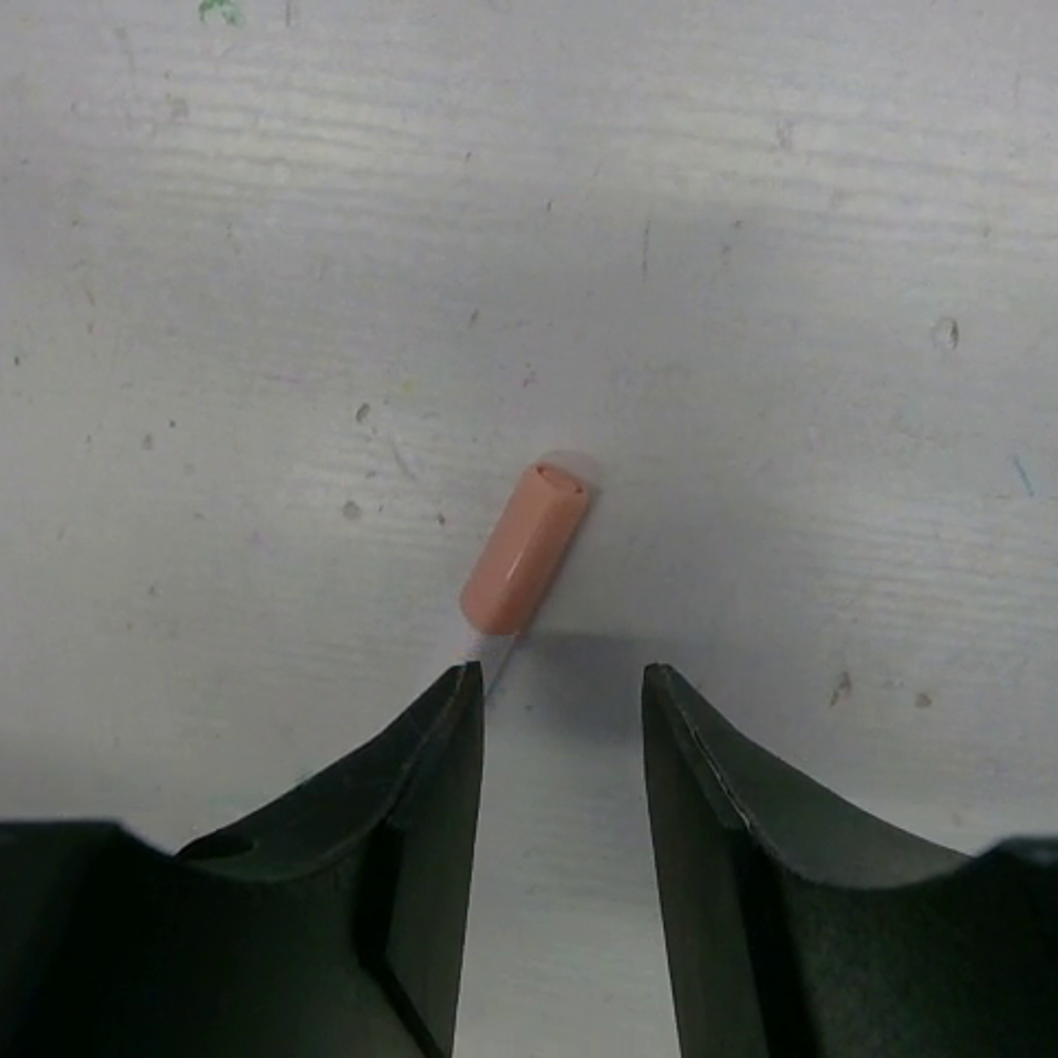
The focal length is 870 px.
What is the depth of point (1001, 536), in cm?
14.8
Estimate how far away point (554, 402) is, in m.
0.15
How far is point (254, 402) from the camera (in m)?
0.16
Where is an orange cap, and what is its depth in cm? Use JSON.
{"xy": [525, 545], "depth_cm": 15.5}
